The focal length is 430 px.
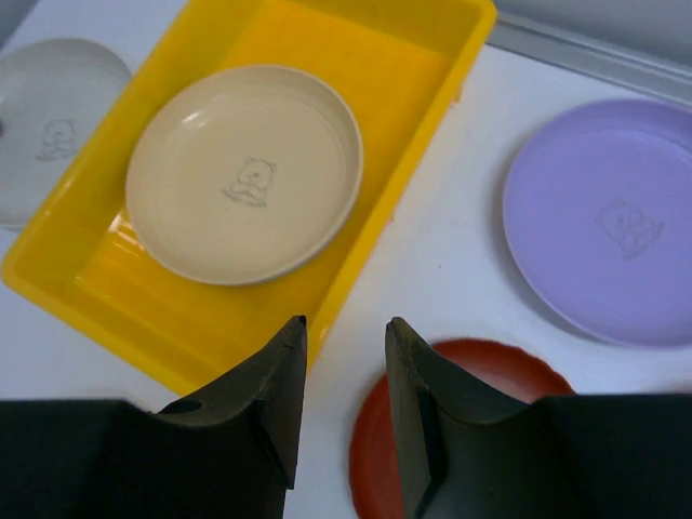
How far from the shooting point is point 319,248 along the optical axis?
12.51 inches

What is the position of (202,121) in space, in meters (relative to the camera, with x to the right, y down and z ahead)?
(-0.135, -0.128, 0.378)

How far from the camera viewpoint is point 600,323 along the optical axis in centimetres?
31.6

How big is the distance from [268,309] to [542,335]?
21.2cm

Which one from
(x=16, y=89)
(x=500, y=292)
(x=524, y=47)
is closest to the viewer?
(x=500, y=292)

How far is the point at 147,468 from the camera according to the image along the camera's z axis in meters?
0.04

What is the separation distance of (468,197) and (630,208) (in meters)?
0.13

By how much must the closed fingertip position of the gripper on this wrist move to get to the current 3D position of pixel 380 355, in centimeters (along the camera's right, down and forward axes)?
(2.3, 4.8, 17.8)

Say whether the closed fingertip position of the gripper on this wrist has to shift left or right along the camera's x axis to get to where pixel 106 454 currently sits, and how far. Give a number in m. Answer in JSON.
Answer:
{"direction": "left", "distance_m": 0.017}

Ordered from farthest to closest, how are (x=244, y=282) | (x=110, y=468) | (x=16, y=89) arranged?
(x=16, y=89), (x=244, y=282), (x=110, y=468)

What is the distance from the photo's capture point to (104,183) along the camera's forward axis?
354 millimetres

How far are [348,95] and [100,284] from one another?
0.28m

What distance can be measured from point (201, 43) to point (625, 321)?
0.43 metres

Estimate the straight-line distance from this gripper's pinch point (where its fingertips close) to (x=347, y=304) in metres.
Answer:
0.19

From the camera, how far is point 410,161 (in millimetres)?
303

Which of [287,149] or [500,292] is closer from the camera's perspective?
[500,292]

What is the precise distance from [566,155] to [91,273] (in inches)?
16.52

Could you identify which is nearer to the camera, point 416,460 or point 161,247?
point 416,460

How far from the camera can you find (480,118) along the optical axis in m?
0.37

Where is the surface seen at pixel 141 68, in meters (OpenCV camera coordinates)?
(-0.178, -0.164, 0.353)

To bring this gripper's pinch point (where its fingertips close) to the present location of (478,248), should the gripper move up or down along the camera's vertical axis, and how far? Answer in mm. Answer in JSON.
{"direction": "up", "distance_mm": 35}

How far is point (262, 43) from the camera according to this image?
0.42 meters

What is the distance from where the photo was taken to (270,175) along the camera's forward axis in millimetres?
360

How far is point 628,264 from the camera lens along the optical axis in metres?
0.33

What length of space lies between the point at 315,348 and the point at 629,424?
0.25 metres

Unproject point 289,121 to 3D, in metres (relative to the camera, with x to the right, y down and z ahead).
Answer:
(-0.056, -0.124, 0.369)

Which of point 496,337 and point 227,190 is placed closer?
point 496,337
